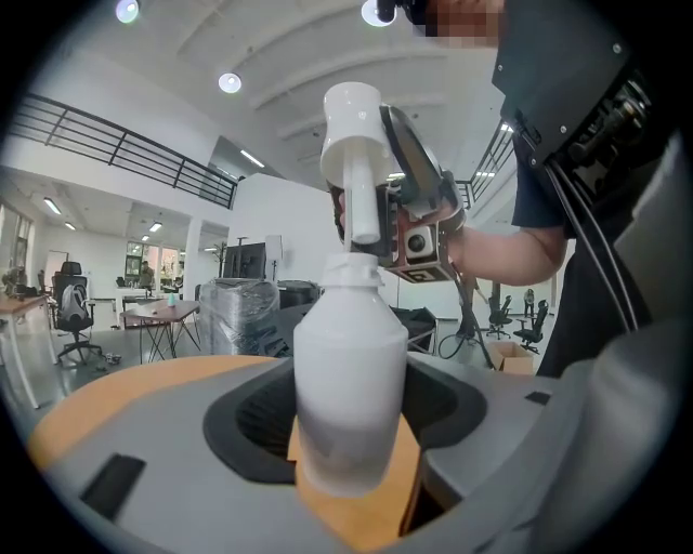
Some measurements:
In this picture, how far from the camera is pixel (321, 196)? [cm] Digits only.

356.8

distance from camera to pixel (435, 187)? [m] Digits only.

0.157

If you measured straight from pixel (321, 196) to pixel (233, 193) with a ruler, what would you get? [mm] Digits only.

3882

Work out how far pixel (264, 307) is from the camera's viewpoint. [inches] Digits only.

64.5

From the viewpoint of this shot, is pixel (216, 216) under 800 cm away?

Yep

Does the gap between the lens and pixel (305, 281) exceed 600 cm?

Nope

